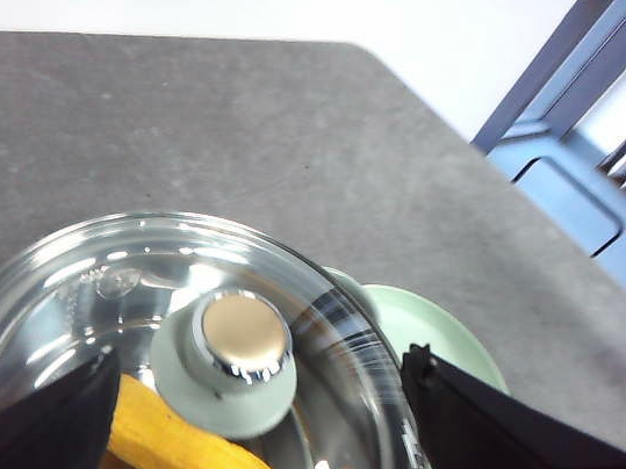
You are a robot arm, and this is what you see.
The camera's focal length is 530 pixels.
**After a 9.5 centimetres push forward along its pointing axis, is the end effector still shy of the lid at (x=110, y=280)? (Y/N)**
Y

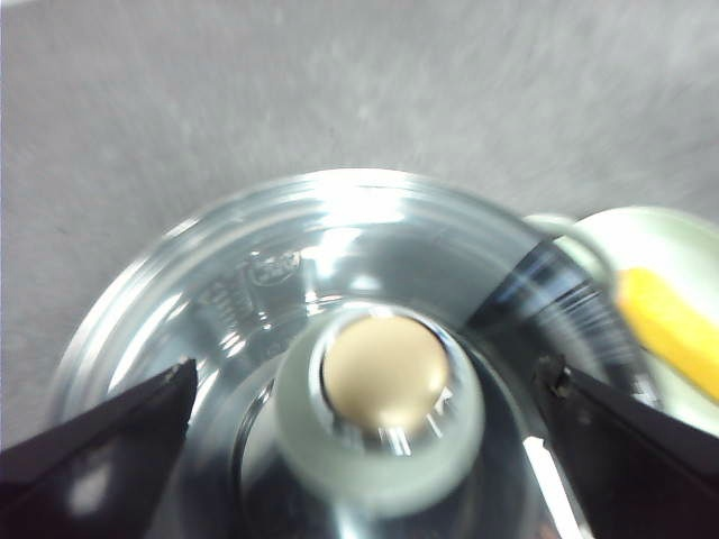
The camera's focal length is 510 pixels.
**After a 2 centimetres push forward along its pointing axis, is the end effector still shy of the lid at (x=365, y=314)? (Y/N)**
Y

